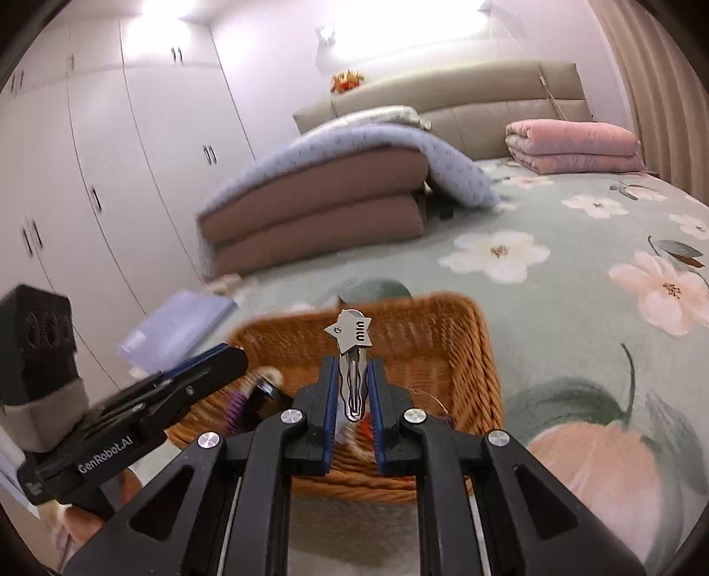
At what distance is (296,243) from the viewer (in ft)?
2.125

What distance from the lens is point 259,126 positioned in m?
1.718

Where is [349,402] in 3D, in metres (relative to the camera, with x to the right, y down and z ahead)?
(-0.002, 0.047, 0.113)

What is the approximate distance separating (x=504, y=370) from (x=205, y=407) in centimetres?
31.0

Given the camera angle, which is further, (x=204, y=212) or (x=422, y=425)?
(x=204, y=212)

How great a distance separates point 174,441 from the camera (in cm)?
18.0

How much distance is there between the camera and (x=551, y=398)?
0.576 feet

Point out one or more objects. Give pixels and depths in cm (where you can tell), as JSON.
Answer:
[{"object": "silver star hair clip", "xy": [353, 341], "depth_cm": 13.0}, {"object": "clear plastic sheet", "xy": [177, 328]}]

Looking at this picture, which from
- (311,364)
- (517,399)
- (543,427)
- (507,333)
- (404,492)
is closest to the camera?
(404,492)

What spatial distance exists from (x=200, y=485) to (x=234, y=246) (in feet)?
2.456

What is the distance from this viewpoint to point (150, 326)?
0.474m

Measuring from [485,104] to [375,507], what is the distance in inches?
68.31

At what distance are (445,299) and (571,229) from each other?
0.391m

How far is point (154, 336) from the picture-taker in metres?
0.450

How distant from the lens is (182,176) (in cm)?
127.0

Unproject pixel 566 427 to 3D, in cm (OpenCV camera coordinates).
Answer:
(16.9, 10.6, 14.7)

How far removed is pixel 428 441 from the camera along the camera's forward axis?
0.227 feet

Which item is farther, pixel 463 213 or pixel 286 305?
pixel 463 213
